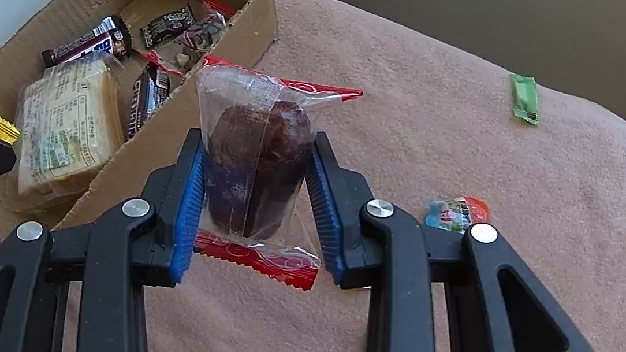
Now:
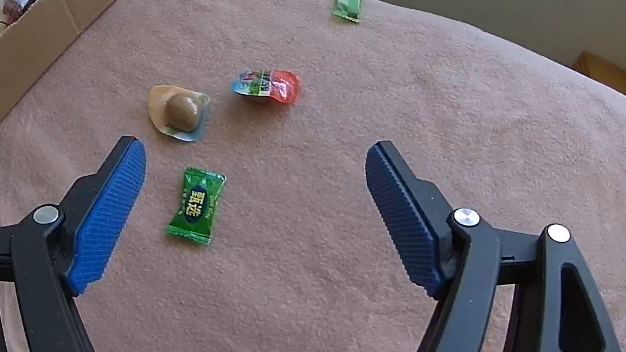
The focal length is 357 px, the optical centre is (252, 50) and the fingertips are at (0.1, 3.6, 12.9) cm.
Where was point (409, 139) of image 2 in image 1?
[573, 265]
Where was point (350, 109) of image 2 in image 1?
[530, 238]
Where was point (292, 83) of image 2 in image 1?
[485, 214]
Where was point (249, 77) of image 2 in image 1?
[446, 210]
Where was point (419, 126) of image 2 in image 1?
[581, 251]
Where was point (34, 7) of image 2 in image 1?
[159, 110]
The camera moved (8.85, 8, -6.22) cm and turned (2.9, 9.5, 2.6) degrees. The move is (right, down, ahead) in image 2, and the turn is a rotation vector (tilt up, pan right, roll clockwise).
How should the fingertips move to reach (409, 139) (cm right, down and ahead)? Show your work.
Same point in image 1: (573, 265)
Lens distortion: too large to triangulate
Estimated depth: about 21.3 cm
Right of the camera: about 10.3 cm
Down from the camera: about 5.8 cm
From the fingertips = (right, down, depth) - fingertips = (10.3, 5.8, 21.3) - (0.1, 3.6, 12.9) = (10.2, 2.2, 8.4) cm
Would closing now pinch that exact spot? no
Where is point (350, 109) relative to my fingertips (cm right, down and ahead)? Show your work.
Same point in image 1: (530, 238)
Lens distortion: too large to triangulate
Estimated depth: about 23.3 cm
Right of the camera: about 6.7 cm
Down from the camera: about 4.0 cm
From the fingertips = (right, down, depth) - fingertips = (6.7, 4.0, 23.3) - (0.1, 3.6, 12.9) = (6.6, 0.4, 10.4) cm
Would closing now pinch that exact spot? no
